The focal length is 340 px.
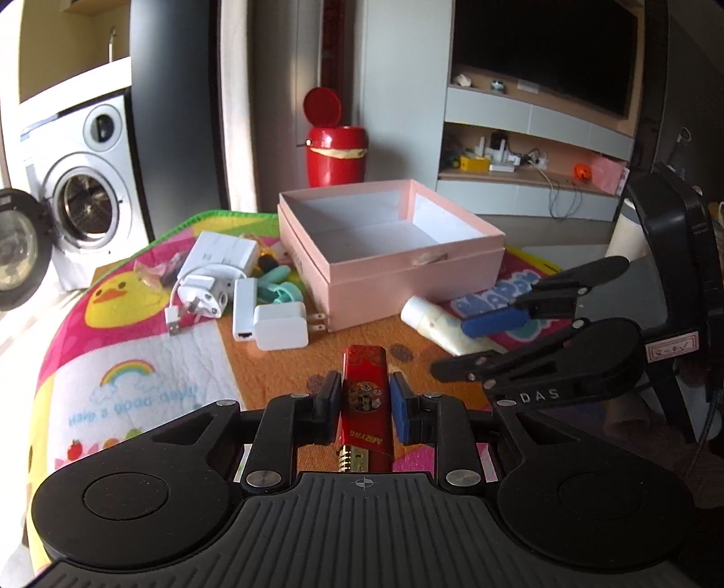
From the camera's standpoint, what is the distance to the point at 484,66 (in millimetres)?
1484

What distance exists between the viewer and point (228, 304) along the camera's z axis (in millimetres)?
327

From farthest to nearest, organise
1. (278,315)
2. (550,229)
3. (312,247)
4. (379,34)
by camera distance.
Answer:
(550,229) > (379,34) > (312,247) > (278,315)

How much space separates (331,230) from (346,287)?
202mm

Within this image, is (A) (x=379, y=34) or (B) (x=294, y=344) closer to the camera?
(B) (x=294, y=344)

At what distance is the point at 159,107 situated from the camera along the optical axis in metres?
0.906

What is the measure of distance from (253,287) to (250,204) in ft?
3.408

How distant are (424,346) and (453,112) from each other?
1.698 meters

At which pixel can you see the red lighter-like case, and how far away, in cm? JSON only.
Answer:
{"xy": [365, 394], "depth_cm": 12.7}

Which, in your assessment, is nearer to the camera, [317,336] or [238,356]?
[238,356]

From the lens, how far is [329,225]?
45.7cm

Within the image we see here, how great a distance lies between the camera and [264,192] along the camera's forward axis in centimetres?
142.0

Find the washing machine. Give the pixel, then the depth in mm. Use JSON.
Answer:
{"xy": [86, 199], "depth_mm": 1094}

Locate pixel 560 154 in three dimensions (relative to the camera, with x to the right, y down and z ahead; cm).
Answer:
(151.0, -109.6, 210.2)

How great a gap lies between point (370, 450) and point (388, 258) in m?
0.197

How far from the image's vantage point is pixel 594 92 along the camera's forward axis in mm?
1637

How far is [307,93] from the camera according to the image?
3.962ft

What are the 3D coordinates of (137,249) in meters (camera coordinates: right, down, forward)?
(-0.943, -0.205, 1.181)

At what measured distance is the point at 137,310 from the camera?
1.020 ft
